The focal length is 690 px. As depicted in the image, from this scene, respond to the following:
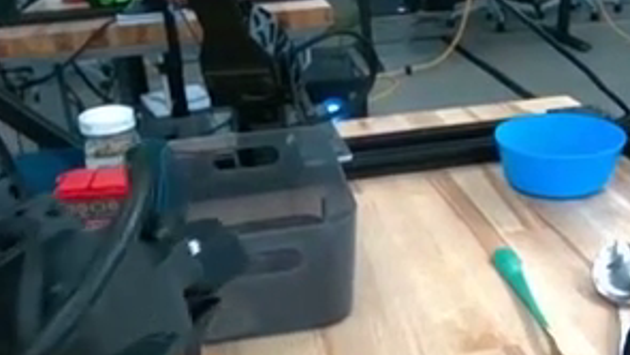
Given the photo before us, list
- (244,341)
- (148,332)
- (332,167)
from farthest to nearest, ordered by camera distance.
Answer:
(332,167), (244,341), (148,332)

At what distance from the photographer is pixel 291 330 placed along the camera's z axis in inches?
18.44

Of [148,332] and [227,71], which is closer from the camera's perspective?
[148,332]

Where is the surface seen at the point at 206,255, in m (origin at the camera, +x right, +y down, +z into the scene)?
(-0.046, 0.034, 0.301)

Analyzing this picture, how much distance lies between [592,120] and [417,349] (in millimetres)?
356

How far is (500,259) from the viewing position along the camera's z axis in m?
0.529

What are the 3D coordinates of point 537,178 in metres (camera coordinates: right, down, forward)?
(0.203, 0.001, 0.628)

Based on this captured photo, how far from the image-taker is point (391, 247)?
570 mm

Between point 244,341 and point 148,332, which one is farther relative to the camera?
point 244,341

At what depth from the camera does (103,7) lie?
5.726ft

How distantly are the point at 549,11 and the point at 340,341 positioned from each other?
4617mm

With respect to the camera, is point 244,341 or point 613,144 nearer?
point 244,341

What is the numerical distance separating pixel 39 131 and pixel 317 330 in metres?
0.354

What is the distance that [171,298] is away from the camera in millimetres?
236

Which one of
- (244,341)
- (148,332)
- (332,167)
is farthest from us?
(332,167)

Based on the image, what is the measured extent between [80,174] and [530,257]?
353mm

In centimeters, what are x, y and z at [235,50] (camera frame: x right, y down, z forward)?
(-6.5, -10.6, 60.6)

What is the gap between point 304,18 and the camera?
5.006 ft

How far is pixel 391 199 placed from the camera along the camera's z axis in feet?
2.149

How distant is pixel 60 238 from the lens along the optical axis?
24.2cm

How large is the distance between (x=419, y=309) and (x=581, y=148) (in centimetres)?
29.6

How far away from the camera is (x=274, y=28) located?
24.72 inches

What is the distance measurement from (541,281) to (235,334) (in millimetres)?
226
